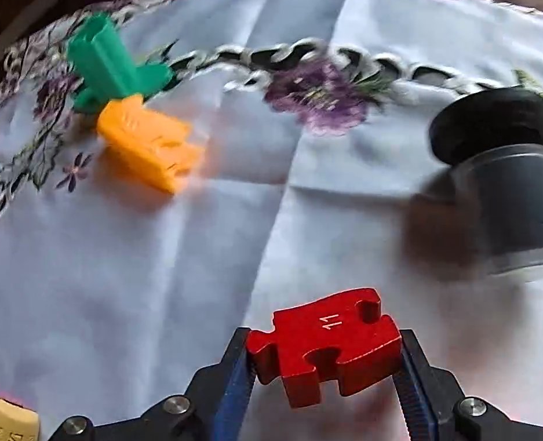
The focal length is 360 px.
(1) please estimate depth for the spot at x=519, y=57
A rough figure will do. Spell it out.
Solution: Seven inches.
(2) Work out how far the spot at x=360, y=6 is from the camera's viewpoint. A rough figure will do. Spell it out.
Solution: Eight inches.
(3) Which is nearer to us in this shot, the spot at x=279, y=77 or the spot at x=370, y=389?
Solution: The spot at x=370, y=389.
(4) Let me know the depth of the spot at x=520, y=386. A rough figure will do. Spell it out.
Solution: Four inches.
